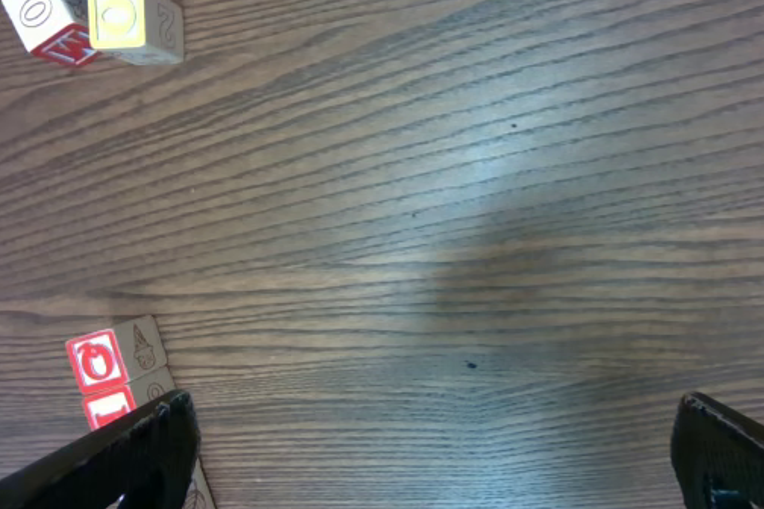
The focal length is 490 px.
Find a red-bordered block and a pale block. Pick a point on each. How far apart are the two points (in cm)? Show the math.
Red-bordered block: at (91, 349), depth ≈ 24.9 cm
Pale block: at (135, 18), depth ≈ 23.2 cm
Offset across the image ≈ 16.5 cm
Depth offset = 24.9 − 23.2 = 1.7 cm
Total distance = √(offset across the image² + depth offset²) = √(16.5² + 1.7²) = 16.6 cm
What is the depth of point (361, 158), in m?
0.25
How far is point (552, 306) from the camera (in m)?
0.24
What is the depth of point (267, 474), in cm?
27.4
